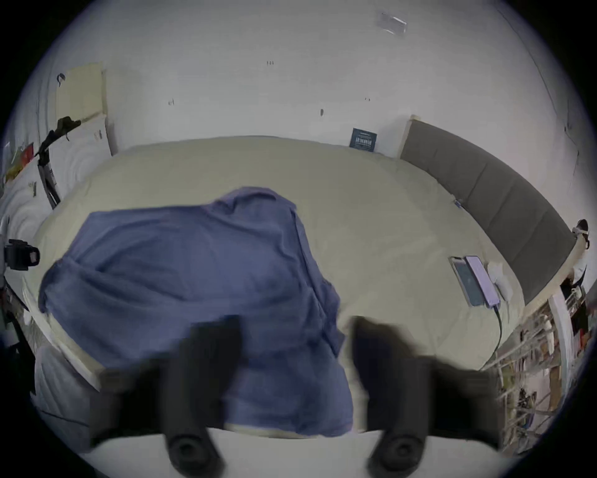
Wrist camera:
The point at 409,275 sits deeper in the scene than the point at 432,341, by 9 cm.
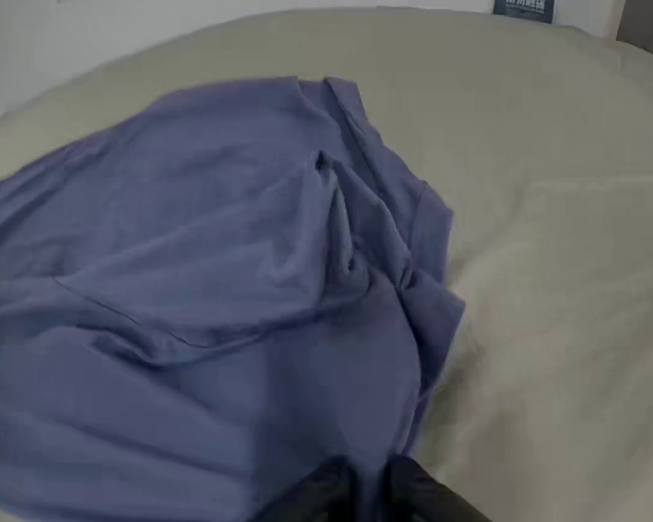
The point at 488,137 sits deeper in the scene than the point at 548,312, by 10 cm.
